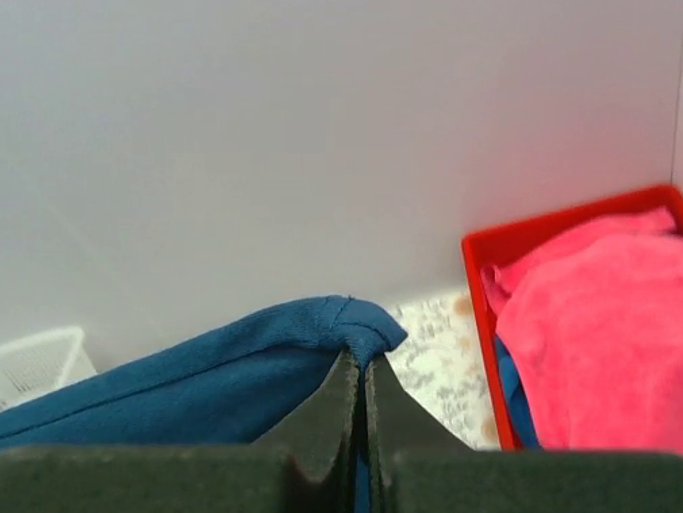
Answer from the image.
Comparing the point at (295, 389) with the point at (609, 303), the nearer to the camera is the point at (295, 389).
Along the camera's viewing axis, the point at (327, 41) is 59.6 cm out.
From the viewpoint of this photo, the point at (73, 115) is 66.5 cm away.
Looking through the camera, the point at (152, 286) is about 85.1 cm away.
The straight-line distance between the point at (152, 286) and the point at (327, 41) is 47.5 cm.
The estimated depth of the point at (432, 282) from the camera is 81.6 cm.
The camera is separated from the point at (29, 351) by 93.2 cm.
